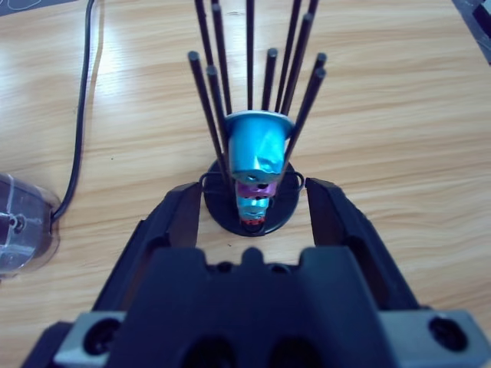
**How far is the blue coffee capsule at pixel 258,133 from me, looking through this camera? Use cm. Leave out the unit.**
10

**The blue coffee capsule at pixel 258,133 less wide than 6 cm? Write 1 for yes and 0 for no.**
1

